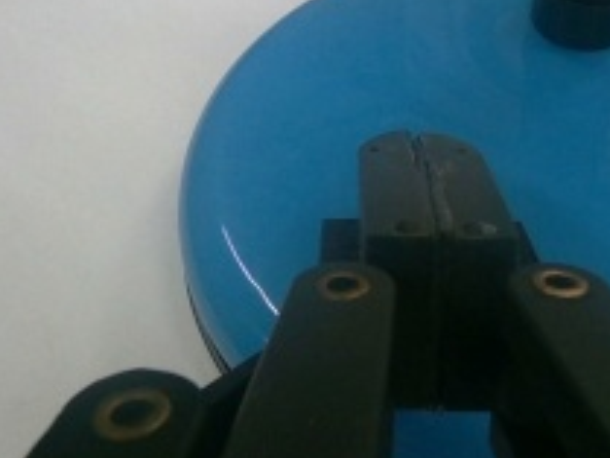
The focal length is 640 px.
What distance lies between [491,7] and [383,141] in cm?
5.7

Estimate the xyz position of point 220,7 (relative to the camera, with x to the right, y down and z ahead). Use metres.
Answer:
(-0.026, -0.069, 0.197)

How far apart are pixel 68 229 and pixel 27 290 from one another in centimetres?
1.7

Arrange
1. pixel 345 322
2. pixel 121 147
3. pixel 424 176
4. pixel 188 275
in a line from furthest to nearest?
1. pixel 121 147
2. pixel 188 275
3. pixel 424 176
4. pixel 345 322

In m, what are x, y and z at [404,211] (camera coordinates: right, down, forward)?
(0.014, -0.002, 0.086)

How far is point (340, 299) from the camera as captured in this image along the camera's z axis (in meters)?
0.07

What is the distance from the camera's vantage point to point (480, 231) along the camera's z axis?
0.265 ft

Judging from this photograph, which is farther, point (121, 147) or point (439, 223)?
point (121, 147)

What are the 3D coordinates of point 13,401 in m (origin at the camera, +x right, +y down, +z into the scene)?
(-0.060, 0.035, 0.139)

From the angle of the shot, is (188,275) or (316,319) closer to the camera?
(316,319)

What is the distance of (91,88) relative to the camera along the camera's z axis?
18.7 cm

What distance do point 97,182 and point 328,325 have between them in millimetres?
116

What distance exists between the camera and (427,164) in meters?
0.10

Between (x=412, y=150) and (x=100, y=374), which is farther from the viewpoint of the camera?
(x=100, y=374)

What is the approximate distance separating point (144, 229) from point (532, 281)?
0.11m

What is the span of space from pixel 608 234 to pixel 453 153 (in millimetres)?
34

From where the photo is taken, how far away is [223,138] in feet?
0.45

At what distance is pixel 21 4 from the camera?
8.50 inches

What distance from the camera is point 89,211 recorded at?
163 millimetres

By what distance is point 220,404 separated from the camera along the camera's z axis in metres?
0.07

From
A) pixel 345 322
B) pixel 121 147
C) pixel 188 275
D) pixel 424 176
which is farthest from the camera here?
pixel 121 147

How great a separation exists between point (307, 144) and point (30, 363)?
0.08 m

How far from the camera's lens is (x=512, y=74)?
0.13 m
